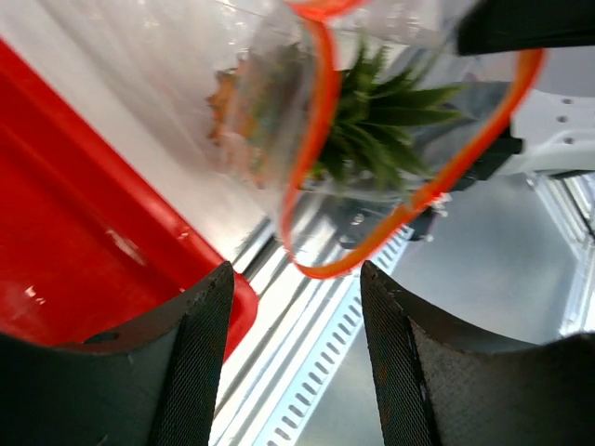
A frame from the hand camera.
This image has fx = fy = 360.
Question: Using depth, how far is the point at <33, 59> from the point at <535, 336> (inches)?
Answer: Approximately 27.9 inches

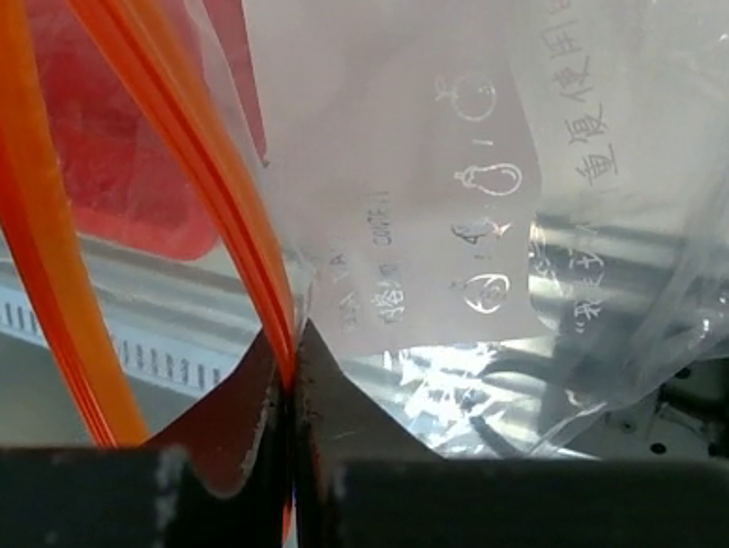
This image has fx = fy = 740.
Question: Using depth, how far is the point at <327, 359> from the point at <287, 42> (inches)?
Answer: Approximately 8.9 inches

